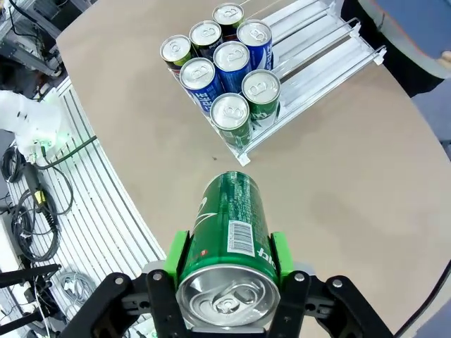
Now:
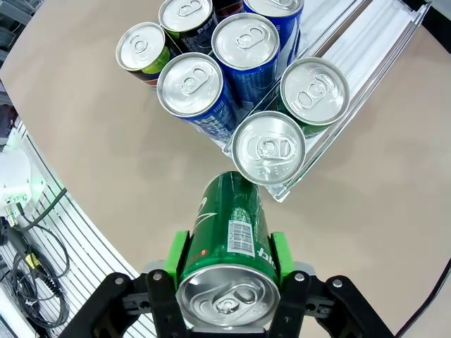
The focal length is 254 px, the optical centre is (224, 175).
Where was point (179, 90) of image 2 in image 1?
[191, 76]
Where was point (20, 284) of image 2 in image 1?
[20, 217]
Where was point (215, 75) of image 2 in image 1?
[211, 71]
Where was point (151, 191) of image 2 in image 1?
[158, 145]
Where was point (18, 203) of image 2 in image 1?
[43, 147]
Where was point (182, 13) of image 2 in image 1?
[203, 34]
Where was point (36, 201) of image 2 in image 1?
[57, 149]
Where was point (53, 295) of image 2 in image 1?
[49, 230]
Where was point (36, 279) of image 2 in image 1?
[37, 215]
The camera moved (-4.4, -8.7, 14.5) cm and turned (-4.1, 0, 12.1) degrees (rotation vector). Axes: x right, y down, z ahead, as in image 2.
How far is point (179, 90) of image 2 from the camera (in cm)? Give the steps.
Same point in image 1: (191, 76)
Lens distortion: too large to triangulate
Depth by eye ~ 18.4 cm
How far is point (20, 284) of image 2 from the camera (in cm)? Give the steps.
Same point in image 1: (20, 217)
Lens distortion: too large to triangulate
Depth by eye ~ 53.7 cm
